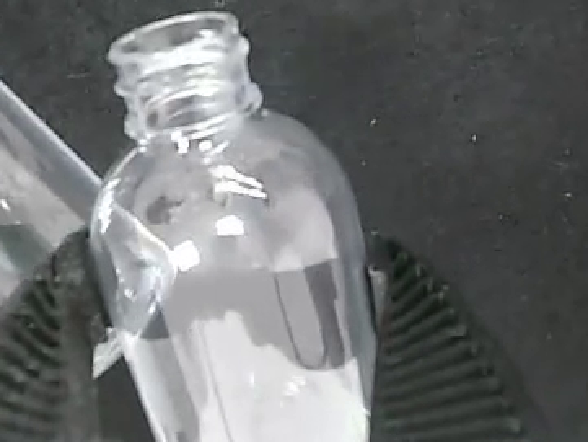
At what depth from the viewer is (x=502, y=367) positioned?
0.330 ft

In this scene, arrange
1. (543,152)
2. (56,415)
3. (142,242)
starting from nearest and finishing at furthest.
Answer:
(56,415) < (142,242) < (543,152)

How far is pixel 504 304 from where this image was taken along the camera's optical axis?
7.60 inches

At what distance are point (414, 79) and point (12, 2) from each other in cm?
8.9

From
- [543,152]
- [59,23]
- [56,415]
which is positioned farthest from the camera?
[543,152]

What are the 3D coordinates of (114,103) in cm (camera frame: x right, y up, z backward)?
(-4.0, 2.6, -16.0)

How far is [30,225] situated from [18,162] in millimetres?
15

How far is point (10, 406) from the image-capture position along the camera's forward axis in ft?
0.314

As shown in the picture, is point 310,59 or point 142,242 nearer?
point 142,242

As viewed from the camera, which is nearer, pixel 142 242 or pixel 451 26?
pixel 142 242

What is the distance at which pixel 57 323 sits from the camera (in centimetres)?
11.0

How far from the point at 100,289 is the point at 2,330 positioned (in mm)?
20

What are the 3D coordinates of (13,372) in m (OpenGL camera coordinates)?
(-0.038, -0.021, -0.100)

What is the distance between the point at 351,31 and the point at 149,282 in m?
0.074

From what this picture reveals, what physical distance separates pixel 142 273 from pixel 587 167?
0.114 m

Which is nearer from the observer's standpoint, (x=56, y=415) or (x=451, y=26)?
(x=56, y=415)

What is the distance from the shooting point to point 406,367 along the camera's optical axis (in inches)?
4.10

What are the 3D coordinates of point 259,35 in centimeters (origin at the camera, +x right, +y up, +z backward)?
(-0.7, 4.0, -15.7)

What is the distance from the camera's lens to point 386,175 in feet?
0.572

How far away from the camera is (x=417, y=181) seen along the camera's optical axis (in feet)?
0.577

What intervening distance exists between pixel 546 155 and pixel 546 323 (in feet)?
0.153

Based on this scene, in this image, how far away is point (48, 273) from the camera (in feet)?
0.390

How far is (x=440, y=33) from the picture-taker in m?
0.162
